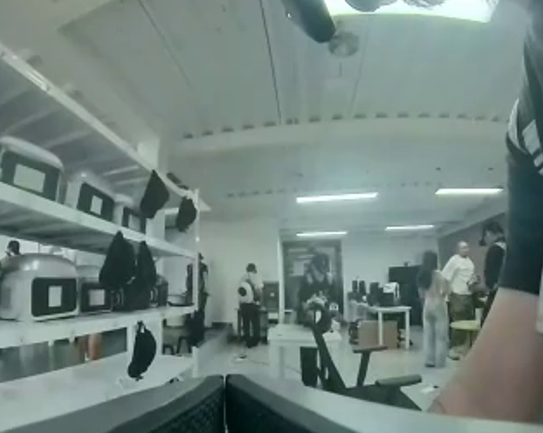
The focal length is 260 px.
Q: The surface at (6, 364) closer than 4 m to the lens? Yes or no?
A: Yes
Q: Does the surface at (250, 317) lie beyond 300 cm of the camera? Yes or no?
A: Yes
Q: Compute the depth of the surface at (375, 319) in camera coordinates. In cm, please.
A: Depth: 497.9 cm.
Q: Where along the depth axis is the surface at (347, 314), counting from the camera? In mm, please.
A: Around 5407 mm.
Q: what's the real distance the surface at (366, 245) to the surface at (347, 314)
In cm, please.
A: Roughly 152.5 cm in a straight line.
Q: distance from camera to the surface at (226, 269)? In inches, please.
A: I'd say 206.6 in.
